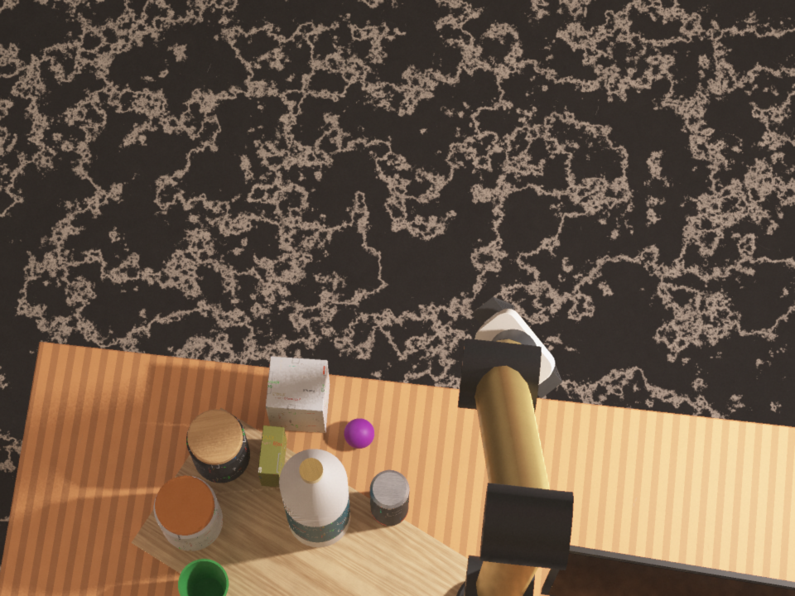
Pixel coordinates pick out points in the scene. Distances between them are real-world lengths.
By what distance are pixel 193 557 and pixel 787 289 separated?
1.518m

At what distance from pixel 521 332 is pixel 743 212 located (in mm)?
1638

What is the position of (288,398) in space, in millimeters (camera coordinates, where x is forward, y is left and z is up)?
(2841, 147, -136)

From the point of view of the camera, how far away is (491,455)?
2.191 metres

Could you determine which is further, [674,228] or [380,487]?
[674,228]

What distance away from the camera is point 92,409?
2.973 metres

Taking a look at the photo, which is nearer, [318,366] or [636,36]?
[318,366]

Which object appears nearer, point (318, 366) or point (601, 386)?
point (318, 366)

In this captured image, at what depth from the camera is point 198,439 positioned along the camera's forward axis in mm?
2830

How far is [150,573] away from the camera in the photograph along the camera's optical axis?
2906 millimetres

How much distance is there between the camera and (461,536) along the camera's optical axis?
2922 mm

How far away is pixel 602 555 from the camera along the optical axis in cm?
247.0

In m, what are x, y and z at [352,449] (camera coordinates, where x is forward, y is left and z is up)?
(2.958, 0.064, -0.213)

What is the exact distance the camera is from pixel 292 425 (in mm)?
2935

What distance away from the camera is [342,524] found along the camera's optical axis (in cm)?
283.8

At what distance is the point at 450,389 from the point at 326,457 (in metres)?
0.342

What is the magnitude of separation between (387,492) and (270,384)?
8.59 inches
